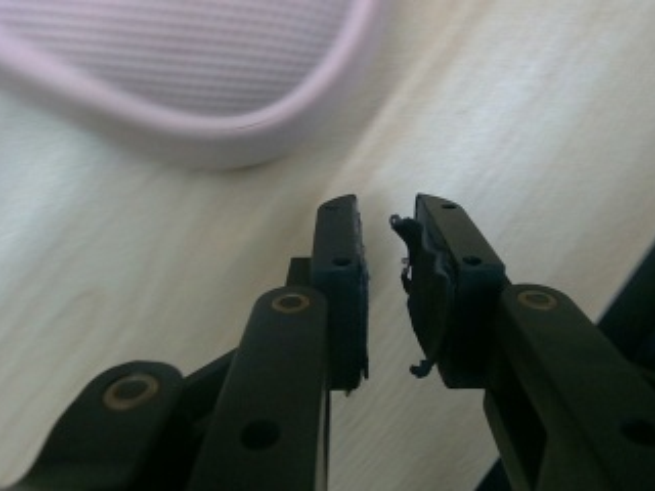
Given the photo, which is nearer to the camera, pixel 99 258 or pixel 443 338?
pixel 443 338

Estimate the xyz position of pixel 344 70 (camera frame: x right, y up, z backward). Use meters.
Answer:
(0.005, 0.047, -0.118)

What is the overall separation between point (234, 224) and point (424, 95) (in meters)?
0.063

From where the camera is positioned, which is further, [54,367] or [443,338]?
[54,367]

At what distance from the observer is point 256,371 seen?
0.062m

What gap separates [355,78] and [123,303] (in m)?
0.087

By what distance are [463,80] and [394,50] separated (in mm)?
21

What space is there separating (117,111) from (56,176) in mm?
23

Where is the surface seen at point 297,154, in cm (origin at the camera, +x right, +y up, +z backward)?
(-0.8, 2.5, -12.0)

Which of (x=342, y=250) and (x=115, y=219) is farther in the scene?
(x=115, y=219)

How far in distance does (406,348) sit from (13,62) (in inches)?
4.99

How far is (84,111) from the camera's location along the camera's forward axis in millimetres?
116

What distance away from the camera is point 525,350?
2.59 inches

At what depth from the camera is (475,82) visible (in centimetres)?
12.0

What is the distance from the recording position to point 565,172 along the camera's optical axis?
124 millimetres

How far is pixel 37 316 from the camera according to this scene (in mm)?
122

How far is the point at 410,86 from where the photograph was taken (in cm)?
11.9

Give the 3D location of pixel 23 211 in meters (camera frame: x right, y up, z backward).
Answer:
(-0.078, 0.009, -0.118)

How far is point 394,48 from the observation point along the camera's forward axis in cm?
11.8

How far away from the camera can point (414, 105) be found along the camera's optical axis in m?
0.120

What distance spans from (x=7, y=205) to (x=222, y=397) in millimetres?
96
